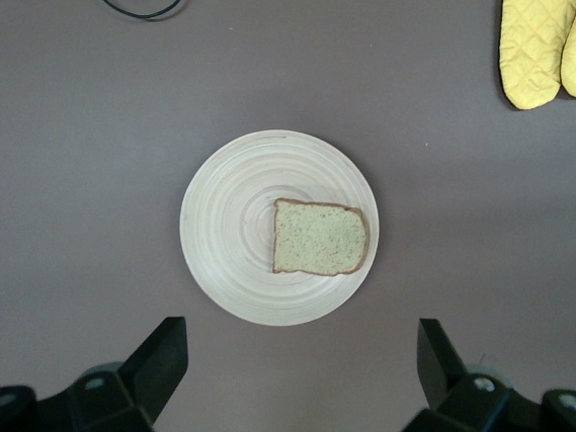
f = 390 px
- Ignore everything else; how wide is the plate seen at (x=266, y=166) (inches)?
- 12.0 inches
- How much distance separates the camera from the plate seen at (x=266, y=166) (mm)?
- 599 millimeters
